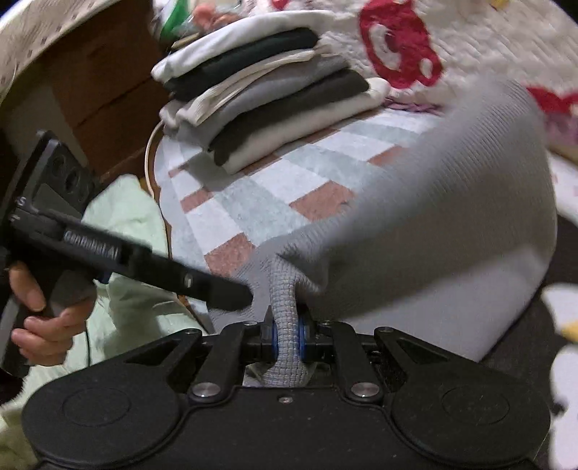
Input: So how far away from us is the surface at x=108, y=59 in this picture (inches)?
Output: About 19.2 inches.
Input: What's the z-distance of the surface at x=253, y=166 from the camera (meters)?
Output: Roughly 0.465 meters.
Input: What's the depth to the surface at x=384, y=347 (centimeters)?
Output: Roughly 7.7 centimeters from the viewpoint.
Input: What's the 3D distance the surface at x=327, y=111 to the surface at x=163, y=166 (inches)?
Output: Roughly 18.3 inches.
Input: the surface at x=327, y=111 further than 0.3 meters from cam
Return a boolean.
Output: True
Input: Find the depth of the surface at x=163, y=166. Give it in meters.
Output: Estimated at 0.663 meters.
